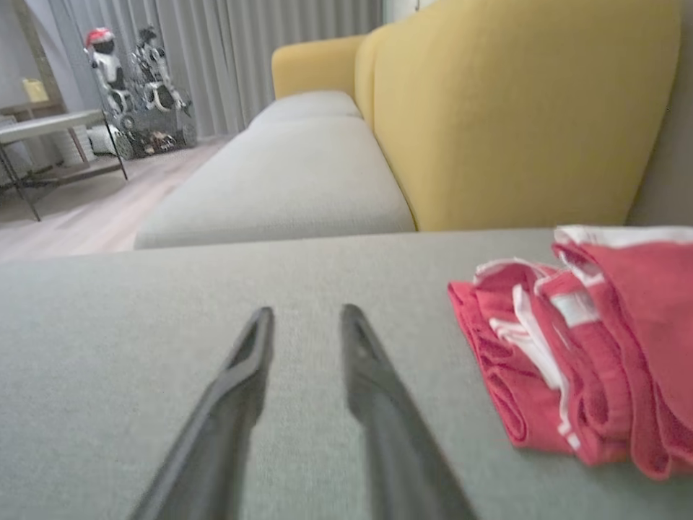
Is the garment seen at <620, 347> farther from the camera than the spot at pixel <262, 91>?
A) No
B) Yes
A
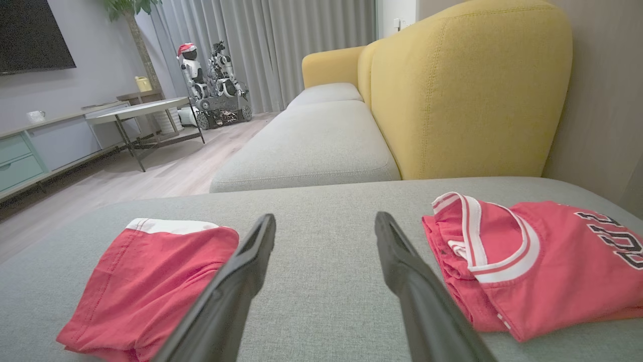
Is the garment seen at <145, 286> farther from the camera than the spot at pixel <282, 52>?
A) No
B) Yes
A
